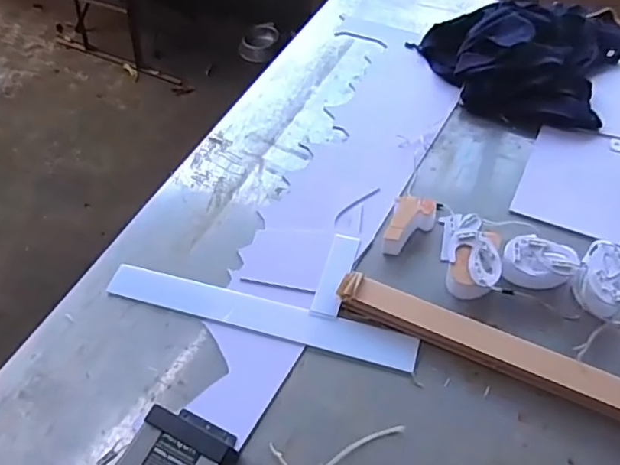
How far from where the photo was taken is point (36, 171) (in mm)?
2003

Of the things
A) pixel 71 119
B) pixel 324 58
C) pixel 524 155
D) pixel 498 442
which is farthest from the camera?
pixel 71 119

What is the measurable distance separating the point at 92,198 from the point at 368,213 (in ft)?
4.854

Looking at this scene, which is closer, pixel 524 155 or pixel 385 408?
pixel 385 408

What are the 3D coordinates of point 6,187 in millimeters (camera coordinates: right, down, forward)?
(-1108, -163, 2043)

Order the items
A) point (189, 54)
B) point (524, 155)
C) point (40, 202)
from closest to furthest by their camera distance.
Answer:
point (524, 155) → point (40, 202) → point (189, 54)

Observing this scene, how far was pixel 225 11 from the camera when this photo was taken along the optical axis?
2430mm

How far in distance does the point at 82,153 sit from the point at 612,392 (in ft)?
6.437

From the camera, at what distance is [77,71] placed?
2.478 meters

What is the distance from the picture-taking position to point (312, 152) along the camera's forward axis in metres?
0.957

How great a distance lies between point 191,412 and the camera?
0.707 m

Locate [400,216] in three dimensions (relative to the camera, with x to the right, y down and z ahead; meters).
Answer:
(0.133, -0.023, 0.811)

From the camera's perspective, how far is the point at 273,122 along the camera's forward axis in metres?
1.012

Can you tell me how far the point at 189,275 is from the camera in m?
0.838

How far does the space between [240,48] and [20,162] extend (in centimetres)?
102.6

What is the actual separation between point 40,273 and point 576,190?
1.693 meters

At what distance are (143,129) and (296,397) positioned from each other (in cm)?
173.4

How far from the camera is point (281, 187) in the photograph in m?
0.917

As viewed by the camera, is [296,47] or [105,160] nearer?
[296,47]

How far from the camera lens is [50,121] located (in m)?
2.178

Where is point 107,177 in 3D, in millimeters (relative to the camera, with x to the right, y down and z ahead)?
(-759, -205, 2094)

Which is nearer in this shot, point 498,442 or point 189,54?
point 498,442

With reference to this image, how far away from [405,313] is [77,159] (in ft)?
5.631
